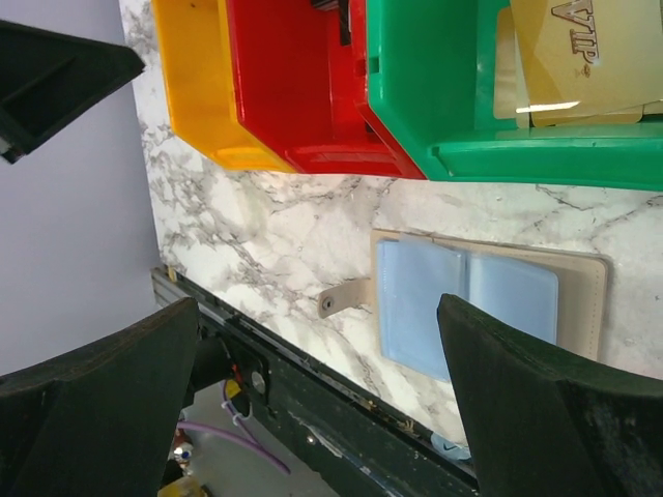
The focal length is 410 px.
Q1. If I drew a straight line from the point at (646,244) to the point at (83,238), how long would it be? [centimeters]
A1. 75 centimeters

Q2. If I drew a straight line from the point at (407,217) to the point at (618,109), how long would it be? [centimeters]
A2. 14 centimeters

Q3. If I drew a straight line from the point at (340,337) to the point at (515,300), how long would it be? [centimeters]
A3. 18 centimeters

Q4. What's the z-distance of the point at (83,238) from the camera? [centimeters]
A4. 68 centimeters

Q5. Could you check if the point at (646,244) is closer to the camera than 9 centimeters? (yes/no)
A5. no

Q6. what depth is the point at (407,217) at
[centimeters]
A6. 29 centimeters

